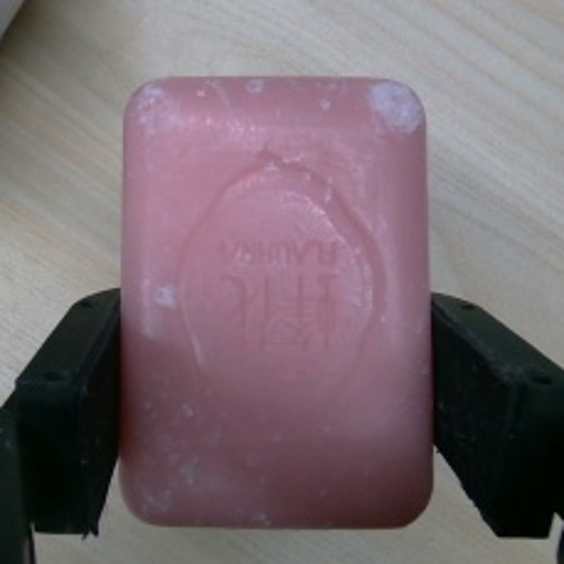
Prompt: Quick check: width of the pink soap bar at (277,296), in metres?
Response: approx. 0.05 m

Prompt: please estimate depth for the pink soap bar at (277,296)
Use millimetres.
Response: approx. 84 mm

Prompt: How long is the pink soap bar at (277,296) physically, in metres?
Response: approx. 0.07 m

